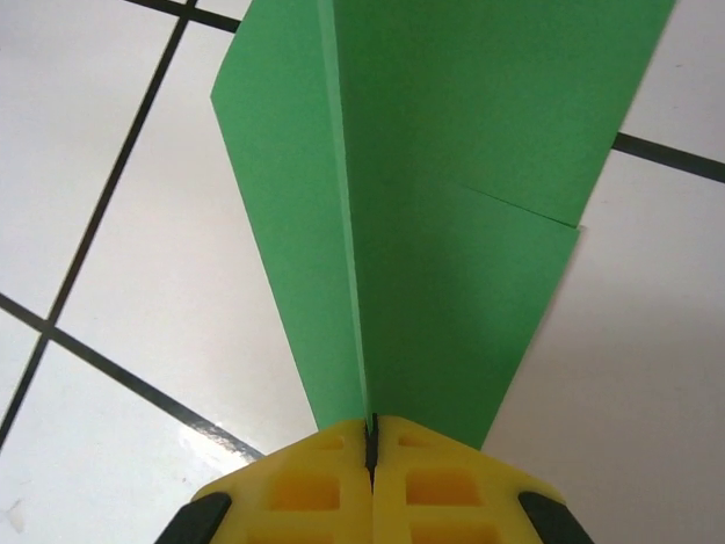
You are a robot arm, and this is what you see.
the surface at (154,302) further from lens than the surface at (546,186) Yes
Tell me if the surface at (559,19) is farther away than the surface at (113,249). No
Guess how far the surface at (597,491) is from the lens. Reply in plain English. The camera is 9.2 cm from the surface at (597,491).
What's the depth of the surface at (585,463) in this frame? Reply in plain English. Roughly 9.3 cm.
From the camera, how far is the surface at (9,172)? Reply in plain English. It's roughly 14.2 cm from the lens.
What is the distance between the surface at (585,463) and the surface at (113,249), measured point to point? Reply in plain English. The distance is about 13.0 cm.
